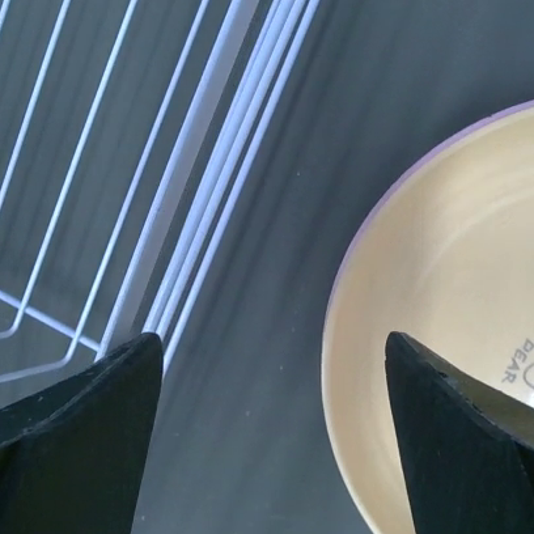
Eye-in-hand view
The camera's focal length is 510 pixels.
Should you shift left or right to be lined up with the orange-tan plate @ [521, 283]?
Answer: Right
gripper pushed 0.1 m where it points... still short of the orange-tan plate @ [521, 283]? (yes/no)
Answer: No
